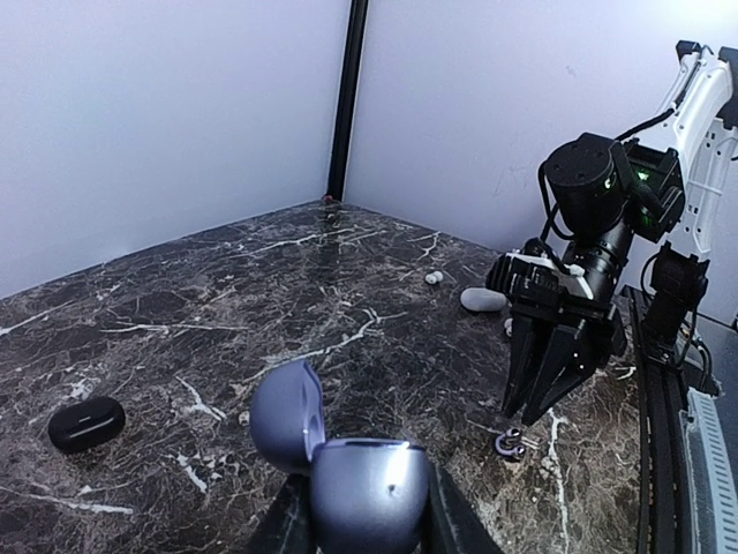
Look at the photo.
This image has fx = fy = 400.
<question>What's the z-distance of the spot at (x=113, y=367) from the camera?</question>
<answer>Around 32.2 centimeters.</answer>
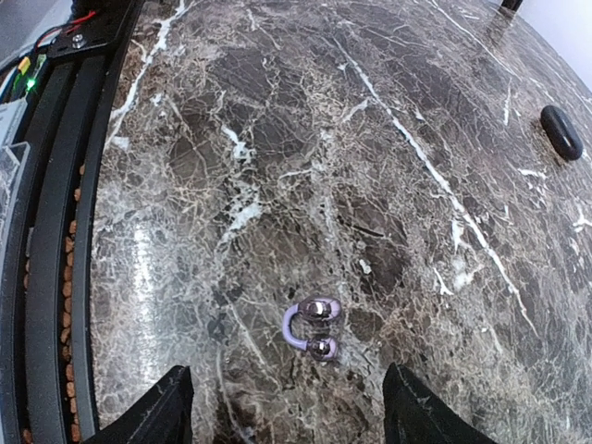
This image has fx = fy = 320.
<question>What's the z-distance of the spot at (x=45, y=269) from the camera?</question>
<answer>Around 13.0 centimeters.</answer>
